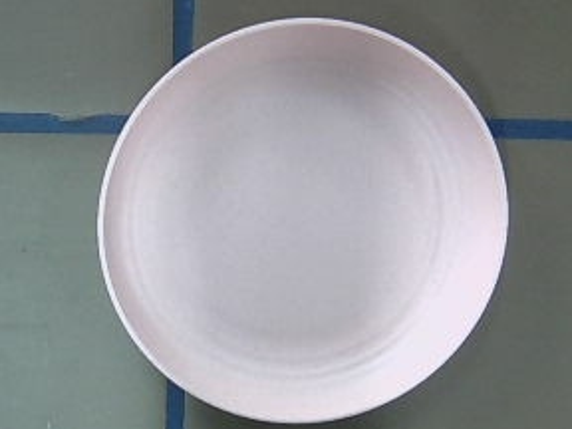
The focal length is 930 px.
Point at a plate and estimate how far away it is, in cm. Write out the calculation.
Location: (300, 231)
Endpoints: (98, 220), (505, 220)
Size in the image = 505 - 98 = 407 px
Real size: about 19.6 cm
Distance = focal length * real size / size in the image = 930 * 19.6 / 407 = 44.8 cm
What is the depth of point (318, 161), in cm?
46.0
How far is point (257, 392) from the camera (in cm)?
47.6
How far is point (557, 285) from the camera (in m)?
0.485
